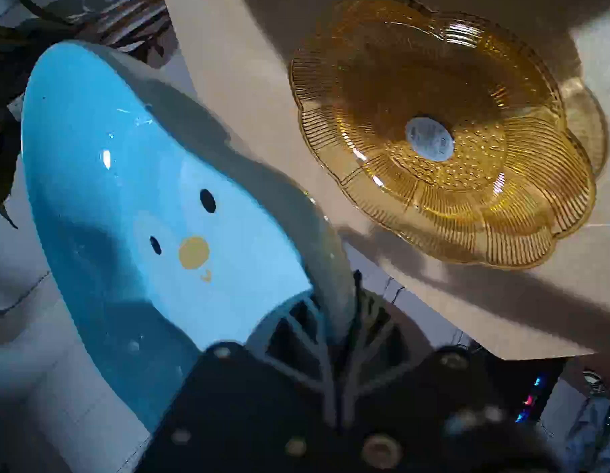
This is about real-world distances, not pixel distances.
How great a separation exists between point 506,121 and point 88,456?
2672 mm

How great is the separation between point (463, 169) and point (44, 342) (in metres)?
2.509

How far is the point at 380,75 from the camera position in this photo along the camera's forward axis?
0.205m

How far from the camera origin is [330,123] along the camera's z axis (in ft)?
0.874

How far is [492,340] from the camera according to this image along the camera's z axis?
1.379 feet

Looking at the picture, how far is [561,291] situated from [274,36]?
1.093ft

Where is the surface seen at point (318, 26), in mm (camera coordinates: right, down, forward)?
(7, -147, 210)

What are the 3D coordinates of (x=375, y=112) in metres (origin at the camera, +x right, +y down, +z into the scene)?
(0.053, -0.093, 0.236)

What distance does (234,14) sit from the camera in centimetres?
27.1

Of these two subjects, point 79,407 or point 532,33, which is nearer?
point 532,33

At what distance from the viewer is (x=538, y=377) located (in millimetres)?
1590

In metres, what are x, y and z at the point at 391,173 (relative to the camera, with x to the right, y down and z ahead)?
(0.076, -0.055, 0.282)

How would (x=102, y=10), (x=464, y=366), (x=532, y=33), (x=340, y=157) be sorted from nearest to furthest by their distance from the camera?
(x=464, y=366), (x=532, y=33), (x=340, y=157), (x=102, y=10)

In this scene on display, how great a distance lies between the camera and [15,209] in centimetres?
146.5

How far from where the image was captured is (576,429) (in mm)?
1627

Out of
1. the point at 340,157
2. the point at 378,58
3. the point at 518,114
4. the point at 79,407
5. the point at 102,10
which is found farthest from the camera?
the point at 79,407

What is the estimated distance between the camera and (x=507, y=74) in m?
0.145

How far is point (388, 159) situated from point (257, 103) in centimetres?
18.5

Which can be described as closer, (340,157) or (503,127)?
(503,127)

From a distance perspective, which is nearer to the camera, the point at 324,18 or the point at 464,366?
the point at 464,366

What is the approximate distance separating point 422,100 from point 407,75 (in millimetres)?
21

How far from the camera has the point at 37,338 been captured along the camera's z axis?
182.9cm

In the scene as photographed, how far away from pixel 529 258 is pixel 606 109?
0.366 feet
